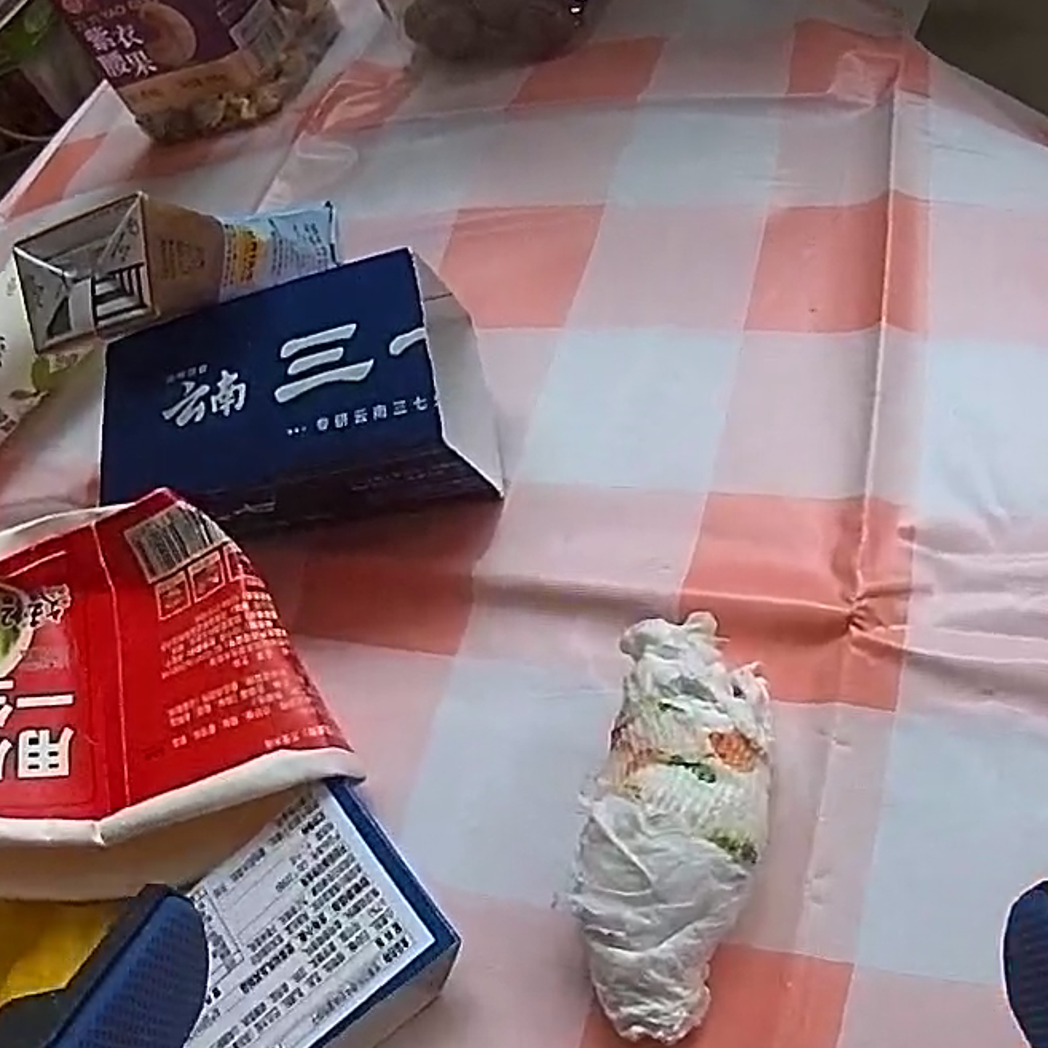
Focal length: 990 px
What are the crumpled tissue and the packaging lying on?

A checked tablecloth

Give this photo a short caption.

Empty packaging and a used tissue on a table

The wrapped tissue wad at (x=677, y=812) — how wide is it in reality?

About 1.4 inches, judging by the image.

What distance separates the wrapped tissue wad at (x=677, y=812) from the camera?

The depth is 7.4 inches.

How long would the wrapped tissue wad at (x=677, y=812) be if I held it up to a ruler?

Approximately 3.4 inches.

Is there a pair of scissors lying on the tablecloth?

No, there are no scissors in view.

